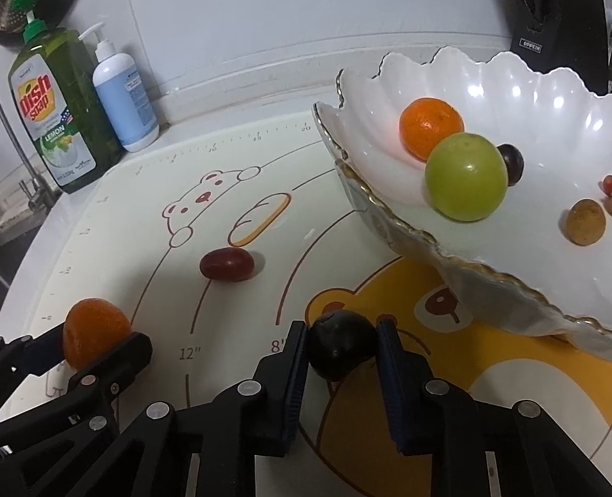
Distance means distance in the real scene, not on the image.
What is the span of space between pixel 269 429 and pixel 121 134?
41.3 centimetres

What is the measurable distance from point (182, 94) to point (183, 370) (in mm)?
371

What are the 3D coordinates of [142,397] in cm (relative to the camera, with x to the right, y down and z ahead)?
(-9.1, 7.9, 13.6)

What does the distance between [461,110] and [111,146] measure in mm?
414

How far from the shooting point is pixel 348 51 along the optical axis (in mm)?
345

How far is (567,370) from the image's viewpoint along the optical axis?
0.322ft

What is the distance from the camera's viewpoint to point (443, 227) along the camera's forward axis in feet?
0.529

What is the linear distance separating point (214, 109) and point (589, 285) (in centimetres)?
44.7

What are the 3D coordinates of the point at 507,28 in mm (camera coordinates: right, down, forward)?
(294, -342, 305)

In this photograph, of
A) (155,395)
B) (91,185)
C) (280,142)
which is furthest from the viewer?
(91,185)

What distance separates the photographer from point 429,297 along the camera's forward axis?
14.5 centimetres

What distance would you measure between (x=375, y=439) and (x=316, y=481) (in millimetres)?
31

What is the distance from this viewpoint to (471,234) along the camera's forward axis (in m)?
0.155

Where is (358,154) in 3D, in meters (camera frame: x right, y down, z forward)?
(0.029, -0.053, 0.166)

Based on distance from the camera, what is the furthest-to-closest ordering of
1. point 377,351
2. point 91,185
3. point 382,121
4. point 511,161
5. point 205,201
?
point 91,185 → point 205,201 → point 382,121 → point 511,161 → point 377,351

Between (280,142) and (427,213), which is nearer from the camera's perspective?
(427,213)

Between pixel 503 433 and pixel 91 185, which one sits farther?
pixel 91 185

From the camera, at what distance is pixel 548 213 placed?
153 millimetres

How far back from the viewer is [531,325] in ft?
0.237

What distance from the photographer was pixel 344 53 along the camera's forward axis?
34.6 cm

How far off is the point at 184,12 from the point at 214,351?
403 mm

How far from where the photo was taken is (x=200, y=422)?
0.069m

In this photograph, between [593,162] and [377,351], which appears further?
[593,162]
